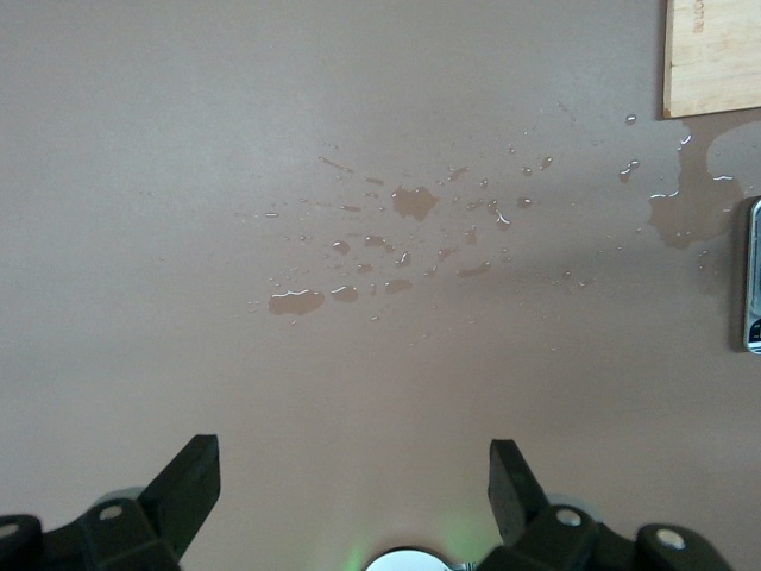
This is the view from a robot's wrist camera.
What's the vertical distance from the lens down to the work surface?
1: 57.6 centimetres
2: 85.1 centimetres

1

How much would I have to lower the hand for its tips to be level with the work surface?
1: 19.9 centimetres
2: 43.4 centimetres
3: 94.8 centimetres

2

